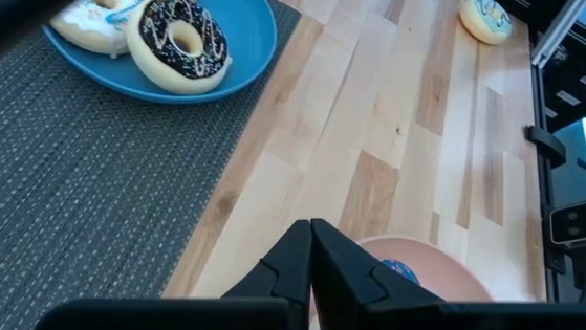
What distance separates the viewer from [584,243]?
33.9cm

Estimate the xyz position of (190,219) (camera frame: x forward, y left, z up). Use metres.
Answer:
(0.249, 0.077, -0.041)

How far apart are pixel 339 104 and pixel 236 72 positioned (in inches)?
4.46

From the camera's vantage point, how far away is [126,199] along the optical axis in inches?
9.41

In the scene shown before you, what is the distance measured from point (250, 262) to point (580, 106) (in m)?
0.77

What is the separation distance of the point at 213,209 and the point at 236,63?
143mm

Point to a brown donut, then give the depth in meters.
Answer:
(179, 43), 0.271 meters

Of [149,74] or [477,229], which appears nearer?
[149,74]

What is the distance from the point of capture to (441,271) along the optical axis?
287 millimetres

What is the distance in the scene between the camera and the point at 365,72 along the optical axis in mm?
399

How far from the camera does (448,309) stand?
0.115ft

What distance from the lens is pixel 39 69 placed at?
0.26 metres

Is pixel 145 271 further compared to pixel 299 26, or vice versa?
pixel 299 26

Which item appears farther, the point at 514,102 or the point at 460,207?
the point at 514,102

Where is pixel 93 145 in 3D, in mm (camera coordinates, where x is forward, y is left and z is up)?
(248, 149, 15)

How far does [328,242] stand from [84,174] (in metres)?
0.22

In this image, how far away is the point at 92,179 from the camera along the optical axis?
0.777 ft

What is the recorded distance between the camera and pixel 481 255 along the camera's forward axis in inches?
13.22
